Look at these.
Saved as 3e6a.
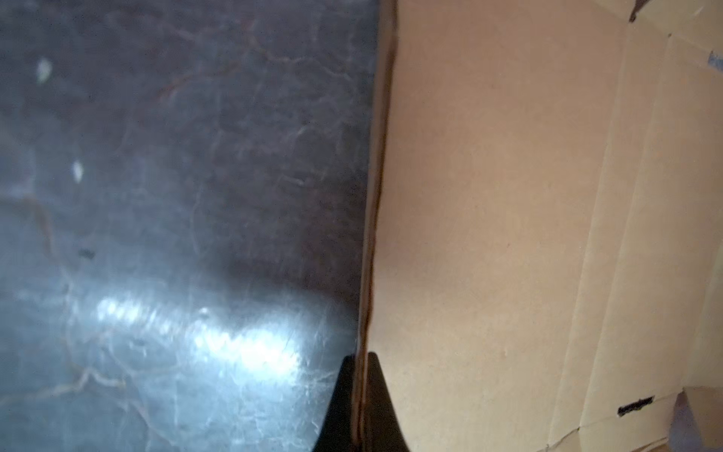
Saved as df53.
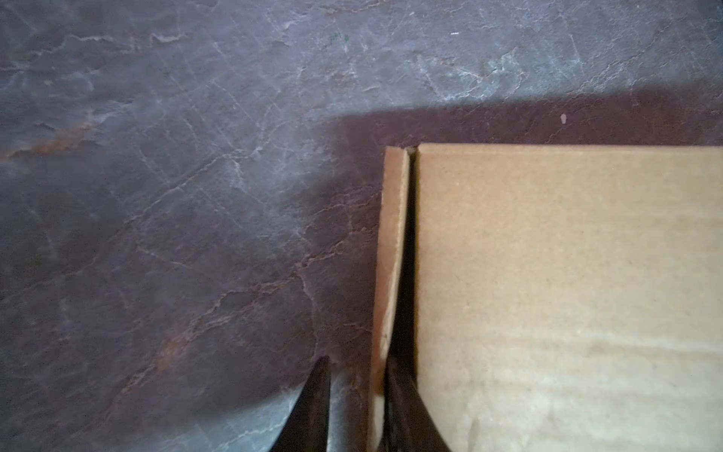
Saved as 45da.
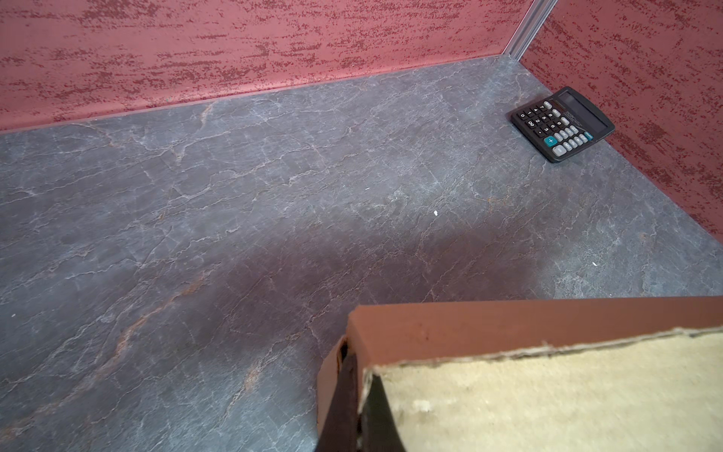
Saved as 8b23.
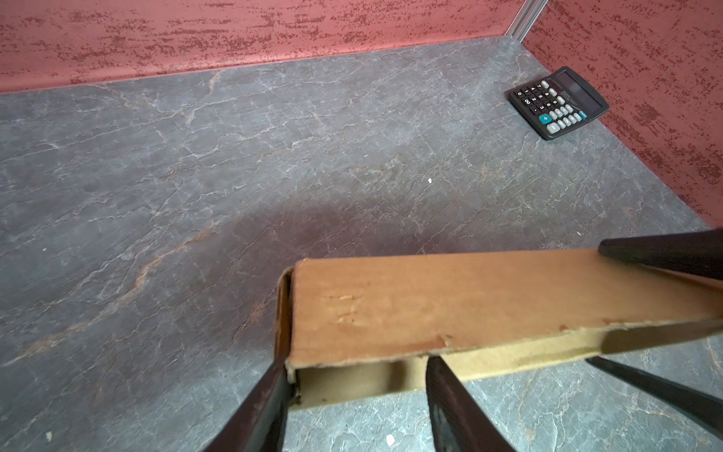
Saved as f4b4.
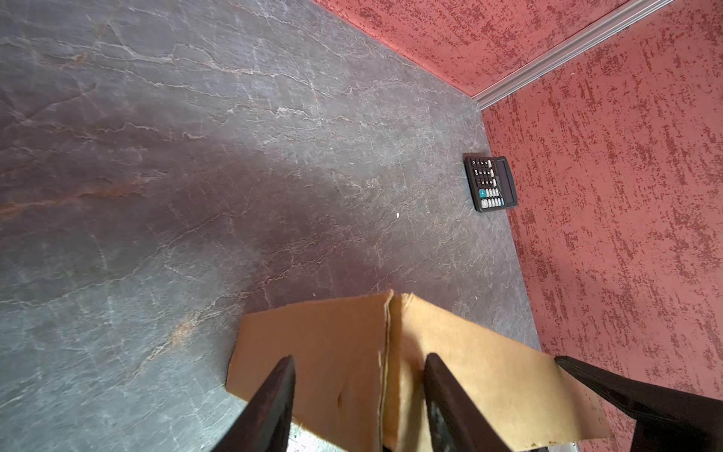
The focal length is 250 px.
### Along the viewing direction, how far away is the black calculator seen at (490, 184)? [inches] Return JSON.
{"answer_in": 22.6}

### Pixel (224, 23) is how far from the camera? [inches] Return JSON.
{"answer_in": 9.9}

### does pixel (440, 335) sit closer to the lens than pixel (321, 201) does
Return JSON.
{"answer": true}

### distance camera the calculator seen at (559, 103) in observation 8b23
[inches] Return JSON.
{"answer_in": 18.9}

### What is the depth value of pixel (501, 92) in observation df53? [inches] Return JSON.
{"answer_in": 6.9}

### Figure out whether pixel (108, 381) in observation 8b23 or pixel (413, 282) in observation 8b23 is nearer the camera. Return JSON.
{"answer": "pixel (413, 282) in observation 8b23"}

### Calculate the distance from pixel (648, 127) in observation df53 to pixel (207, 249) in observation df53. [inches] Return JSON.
{"answer_in": 13.0}

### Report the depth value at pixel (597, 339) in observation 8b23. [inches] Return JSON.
{"answer_in": 4.9}

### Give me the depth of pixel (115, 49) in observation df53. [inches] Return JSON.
{"answer_in": 4.9}

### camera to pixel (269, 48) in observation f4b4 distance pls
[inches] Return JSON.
{"answer_in": 11.0}

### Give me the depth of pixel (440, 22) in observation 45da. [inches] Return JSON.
{"answer_in": 19.2}

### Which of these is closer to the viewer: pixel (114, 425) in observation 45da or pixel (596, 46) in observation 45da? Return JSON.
{"answer": "pixel (114, 425) in observation 45da"}

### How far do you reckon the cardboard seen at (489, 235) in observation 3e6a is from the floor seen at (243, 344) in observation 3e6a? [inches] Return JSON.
{"answer_in": 5.2}

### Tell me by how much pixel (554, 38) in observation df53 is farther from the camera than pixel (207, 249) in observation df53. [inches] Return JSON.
{"answer_in": 2.9}

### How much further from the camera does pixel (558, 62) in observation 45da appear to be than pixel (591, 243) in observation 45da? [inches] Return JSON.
{"answer_in": 8.6}

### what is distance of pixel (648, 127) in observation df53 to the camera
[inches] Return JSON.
{"answer_in": 8.1}

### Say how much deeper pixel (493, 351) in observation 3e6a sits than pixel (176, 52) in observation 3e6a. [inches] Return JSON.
{"answer_in": 2.5}

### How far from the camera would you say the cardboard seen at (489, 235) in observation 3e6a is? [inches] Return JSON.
{"answer_in": 5.4}

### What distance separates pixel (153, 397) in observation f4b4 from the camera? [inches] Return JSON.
{"answer_in": 6.4}

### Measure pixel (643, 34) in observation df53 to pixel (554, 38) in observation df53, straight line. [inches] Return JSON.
{"answer_in": 4.1}

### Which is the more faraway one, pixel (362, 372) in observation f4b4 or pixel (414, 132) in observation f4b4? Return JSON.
{"answer": "pixel (414, 132) in observation f4b4"}

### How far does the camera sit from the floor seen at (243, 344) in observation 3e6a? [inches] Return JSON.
{"answer_in": 4.5}

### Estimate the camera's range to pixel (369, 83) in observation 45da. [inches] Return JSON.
{"answer_in": 18.1}

